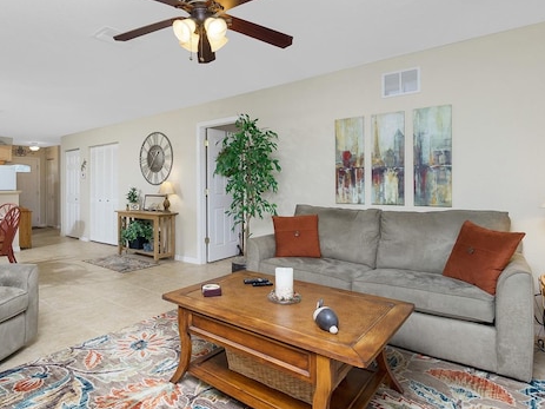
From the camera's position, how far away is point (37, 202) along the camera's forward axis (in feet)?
30.1

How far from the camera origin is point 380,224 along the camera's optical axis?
3335 millimetres

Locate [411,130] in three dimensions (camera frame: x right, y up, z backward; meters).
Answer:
(1.31, 0.72, -3.43)

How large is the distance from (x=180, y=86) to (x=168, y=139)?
1.52 metres

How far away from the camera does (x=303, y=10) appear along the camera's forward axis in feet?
8.02

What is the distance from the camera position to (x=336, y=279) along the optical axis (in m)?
2.89

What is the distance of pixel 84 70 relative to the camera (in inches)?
134

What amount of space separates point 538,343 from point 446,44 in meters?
2.53

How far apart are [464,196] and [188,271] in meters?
3.36

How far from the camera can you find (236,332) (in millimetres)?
1814

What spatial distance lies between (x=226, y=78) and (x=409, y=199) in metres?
2.36

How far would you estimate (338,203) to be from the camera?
12.7ft

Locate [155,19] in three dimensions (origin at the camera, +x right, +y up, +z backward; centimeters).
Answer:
(-88, 139, -244)

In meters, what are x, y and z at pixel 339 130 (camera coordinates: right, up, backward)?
(0.71, 0.82, -3.81)

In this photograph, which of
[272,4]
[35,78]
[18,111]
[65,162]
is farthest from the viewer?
[65,162]

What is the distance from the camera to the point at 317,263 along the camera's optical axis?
317 cm

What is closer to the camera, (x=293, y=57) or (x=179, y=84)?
(x=293, y=57)

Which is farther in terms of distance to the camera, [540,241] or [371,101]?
[371,101]

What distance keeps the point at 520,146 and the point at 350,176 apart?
142 centimetres

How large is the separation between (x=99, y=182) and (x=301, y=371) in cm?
658

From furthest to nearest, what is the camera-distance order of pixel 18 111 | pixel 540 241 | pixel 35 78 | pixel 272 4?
pixel 18 111, pixel 35 78, pixel 540 241, pixel 272 4

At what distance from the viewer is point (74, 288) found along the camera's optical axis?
381 centimetres

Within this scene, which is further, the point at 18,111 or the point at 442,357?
the point at 18,111
